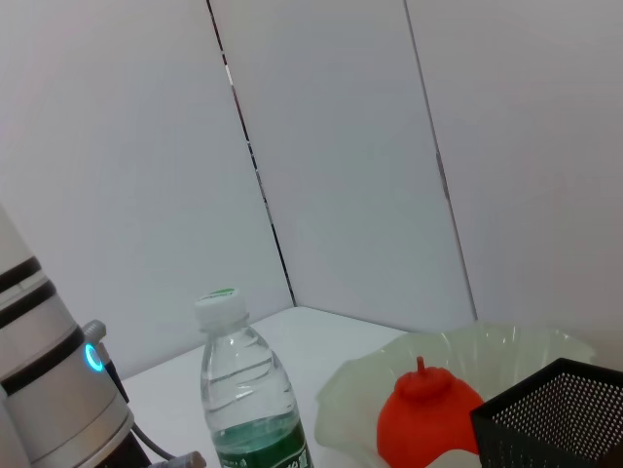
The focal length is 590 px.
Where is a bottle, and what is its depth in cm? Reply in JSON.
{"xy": [243, 389], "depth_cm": 37.7}
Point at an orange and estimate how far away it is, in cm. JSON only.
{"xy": [423, 414], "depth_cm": 41.8}
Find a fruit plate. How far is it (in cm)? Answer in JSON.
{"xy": [526, 351], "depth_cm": 50.1}
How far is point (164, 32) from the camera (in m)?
0.85
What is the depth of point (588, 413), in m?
0.31
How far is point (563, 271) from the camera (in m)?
0.51
